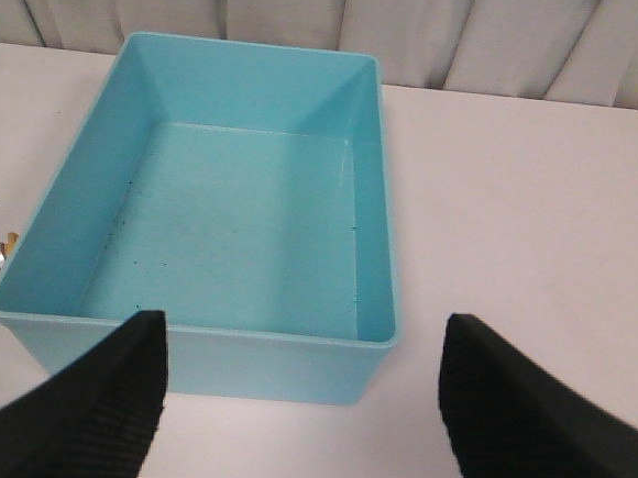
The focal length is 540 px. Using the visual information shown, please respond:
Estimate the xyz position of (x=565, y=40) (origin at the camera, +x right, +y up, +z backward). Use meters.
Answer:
(0.269, 0.217, -0.596)

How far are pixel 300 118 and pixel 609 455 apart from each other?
518mm

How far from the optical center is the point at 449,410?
0.113 metres

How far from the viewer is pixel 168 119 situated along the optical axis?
56.4 centimetres

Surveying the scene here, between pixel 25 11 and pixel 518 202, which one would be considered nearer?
pixel 518 202

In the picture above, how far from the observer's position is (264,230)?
0.489 metres

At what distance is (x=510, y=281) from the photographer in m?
0.488

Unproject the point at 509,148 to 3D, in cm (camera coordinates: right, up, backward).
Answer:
(21.0, 10.0, -60.3)

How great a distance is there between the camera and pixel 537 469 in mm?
77

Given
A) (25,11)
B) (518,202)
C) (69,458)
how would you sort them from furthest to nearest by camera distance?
1. (25,11)
2. (518,202)
3. (69,458)

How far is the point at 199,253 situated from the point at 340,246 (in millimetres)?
124

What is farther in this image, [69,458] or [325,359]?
[325,359]

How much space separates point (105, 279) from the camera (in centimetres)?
43.2

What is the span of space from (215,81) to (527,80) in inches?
14.53

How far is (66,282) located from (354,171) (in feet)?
0.927

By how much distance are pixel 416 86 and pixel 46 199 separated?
0.457 metres

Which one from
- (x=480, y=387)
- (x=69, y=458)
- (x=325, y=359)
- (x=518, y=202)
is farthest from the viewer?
(x=518, y=202)

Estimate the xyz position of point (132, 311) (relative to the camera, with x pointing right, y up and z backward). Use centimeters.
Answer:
(-14.4, -5.6, -41.7)

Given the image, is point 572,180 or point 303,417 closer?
point 303,417

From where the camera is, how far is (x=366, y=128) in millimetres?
503

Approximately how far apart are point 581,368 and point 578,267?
0.104 metres

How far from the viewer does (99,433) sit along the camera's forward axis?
81 mm

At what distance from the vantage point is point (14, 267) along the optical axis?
323 millimetres
